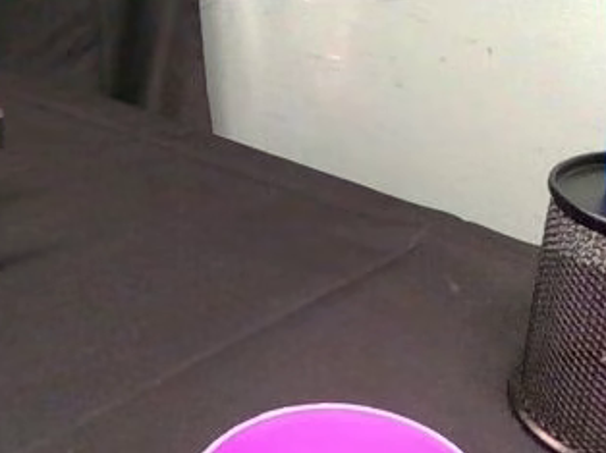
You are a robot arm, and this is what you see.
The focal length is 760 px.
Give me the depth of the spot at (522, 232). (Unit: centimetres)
About 81.3 cm.
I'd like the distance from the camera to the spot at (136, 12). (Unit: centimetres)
Estimated at 91.5 cm.
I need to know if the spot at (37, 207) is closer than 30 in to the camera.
Yes
